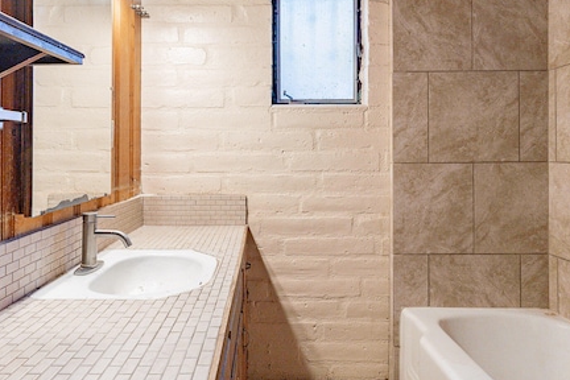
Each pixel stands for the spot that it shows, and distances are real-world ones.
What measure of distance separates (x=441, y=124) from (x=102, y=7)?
1.65 meters

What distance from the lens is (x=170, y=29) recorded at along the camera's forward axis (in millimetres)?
2189

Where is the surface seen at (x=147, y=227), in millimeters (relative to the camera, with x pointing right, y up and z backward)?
(-698, -185, -2198)

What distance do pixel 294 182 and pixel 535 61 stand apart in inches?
55.0

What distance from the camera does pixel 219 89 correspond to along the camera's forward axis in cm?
220

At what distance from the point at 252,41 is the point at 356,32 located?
591mm

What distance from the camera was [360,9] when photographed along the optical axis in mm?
2230

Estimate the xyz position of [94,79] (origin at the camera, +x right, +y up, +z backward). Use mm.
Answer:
(-742, 436, -1650)

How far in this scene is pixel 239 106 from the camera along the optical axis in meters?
2.21

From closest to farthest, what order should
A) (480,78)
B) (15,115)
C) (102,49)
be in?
(15,115) < (102,49) < (480,78)

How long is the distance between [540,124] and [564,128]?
5.0 inches

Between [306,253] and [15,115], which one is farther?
[306,253]

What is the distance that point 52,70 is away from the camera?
4.25 feet

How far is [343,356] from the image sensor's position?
2.30m

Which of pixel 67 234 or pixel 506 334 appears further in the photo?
pixel 506 334

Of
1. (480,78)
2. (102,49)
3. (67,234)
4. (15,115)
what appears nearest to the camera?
(15,115)

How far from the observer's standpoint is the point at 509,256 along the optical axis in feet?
6.88

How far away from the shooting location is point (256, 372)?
91.8 inches

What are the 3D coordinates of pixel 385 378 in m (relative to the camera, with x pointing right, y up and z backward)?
(0.55, -1.01, -2.29)

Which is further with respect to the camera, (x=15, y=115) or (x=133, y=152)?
(x=133, y=152)

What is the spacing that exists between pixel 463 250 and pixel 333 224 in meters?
0.69

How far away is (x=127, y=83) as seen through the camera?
6.70 feet

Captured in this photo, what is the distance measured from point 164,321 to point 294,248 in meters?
1.28
